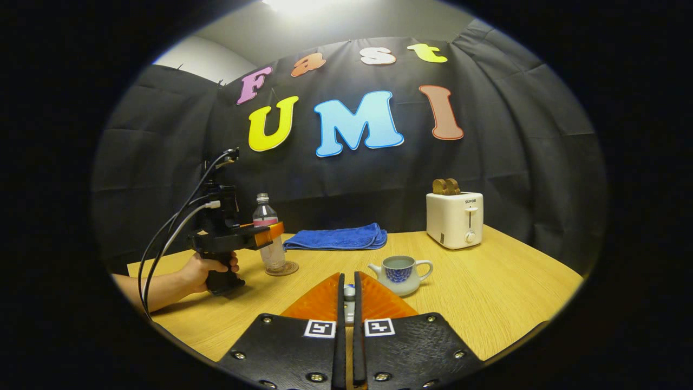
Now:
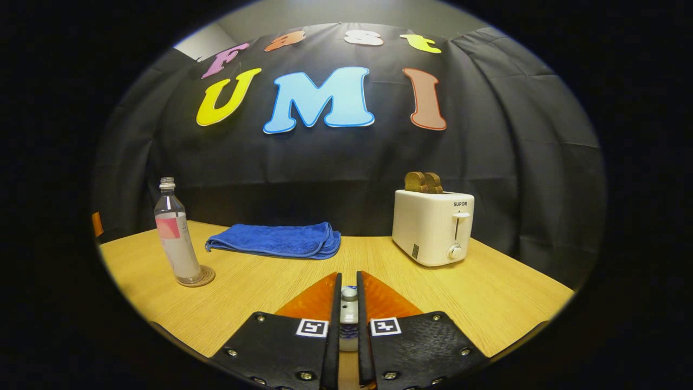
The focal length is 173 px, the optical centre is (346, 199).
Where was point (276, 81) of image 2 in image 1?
[315, 109]
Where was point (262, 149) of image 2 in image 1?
[317, 170]
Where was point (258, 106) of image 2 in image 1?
[306, 133]
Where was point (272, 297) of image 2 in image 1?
[345, 273]
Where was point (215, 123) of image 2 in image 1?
[271, 148]
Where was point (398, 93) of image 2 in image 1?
[419, 111]
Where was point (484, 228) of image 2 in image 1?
[504, 218]
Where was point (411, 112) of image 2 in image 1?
[432, 127]
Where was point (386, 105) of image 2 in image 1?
[411, 123]
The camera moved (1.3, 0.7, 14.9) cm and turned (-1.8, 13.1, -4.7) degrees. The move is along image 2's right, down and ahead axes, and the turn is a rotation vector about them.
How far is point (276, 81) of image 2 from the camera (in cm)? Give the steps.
Same point in image 1: (315, 109)
Lens distortion: too large to triangulate
Depth ≈ 45.2 cm
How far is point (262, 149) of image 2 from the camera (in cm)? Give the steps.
Same point in image 1: (317, 170)
Lens distortion: too large to triangulate
Depth ≈ 46.9 cm
